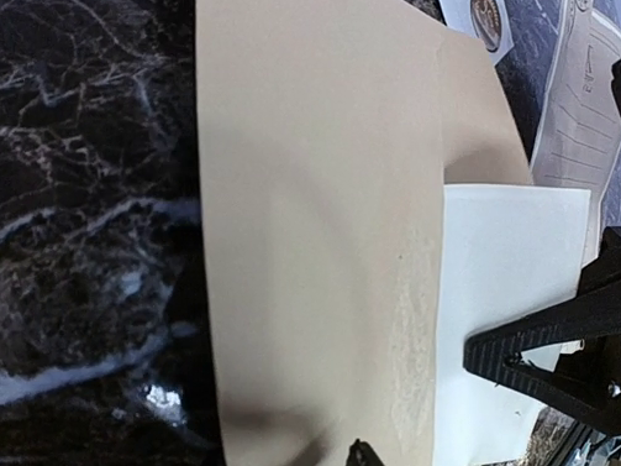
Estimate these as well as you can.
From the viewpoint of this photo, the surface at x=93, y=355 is 7.3 cm away.
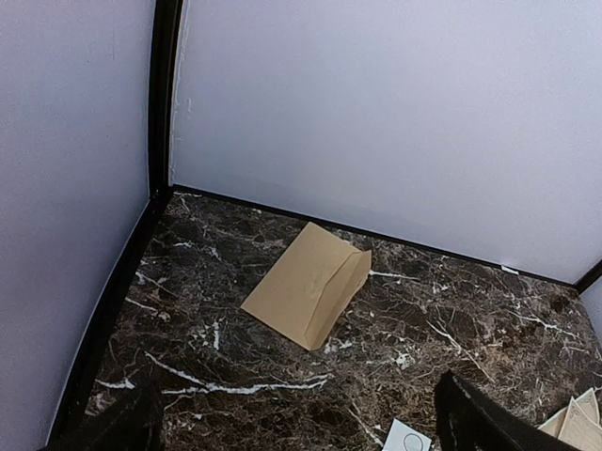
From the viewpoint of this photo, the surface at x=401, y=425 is 35.1 cm away.
